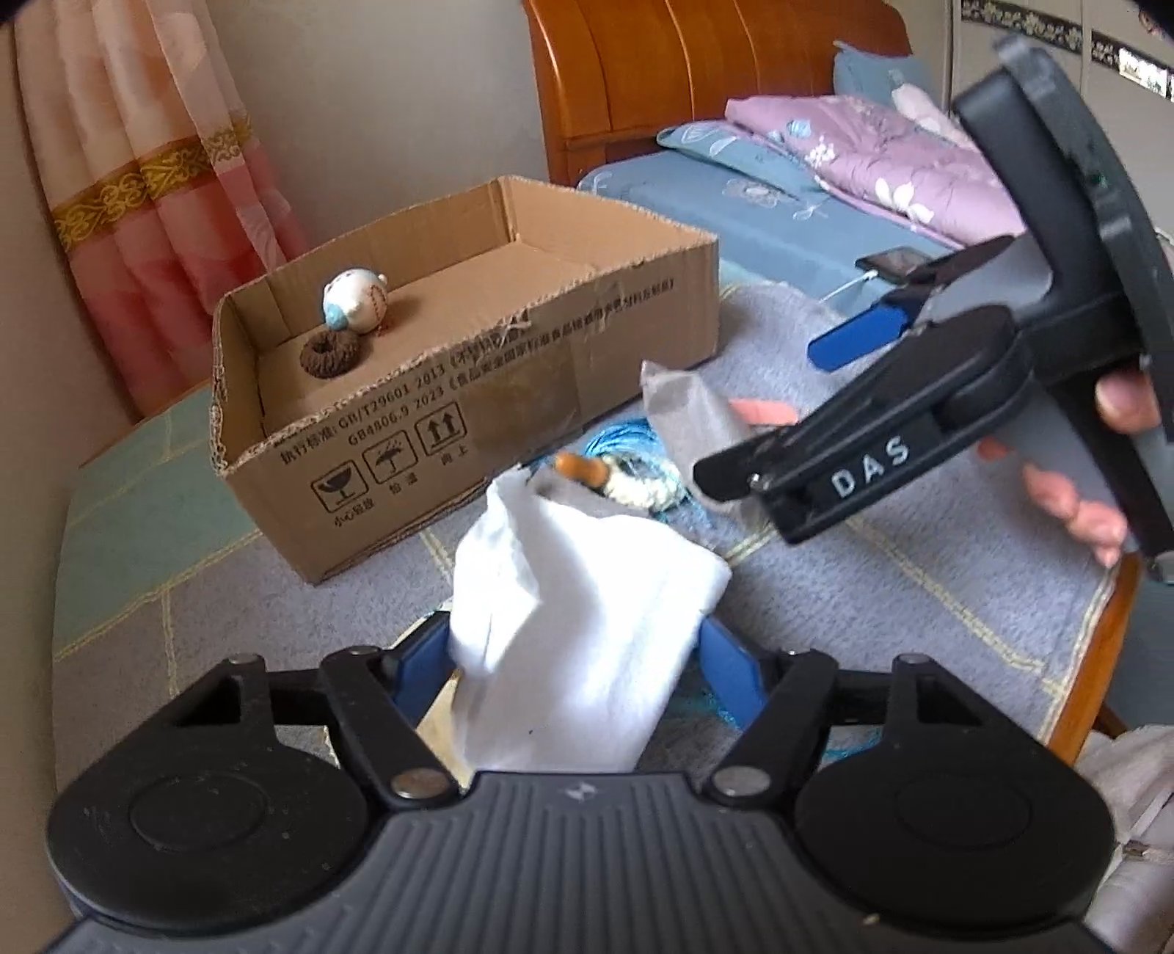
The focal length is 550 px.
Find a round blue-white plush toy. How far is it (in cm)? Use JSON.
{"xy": [356, 296], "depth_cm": 32.0}
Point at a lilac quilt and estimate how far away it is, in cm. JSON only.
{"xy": [874, 157], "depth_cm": 75.5}
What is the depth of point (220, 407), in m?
0.20
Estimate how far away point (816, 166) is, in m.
0.82
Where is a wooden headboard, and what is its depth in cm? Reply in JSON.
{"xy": [625, 71], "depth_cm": 92.4}
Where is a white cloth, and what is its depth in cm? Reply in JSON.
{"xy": [577, 614], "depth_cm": 14.3}
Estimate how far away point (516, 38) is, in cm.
90.1
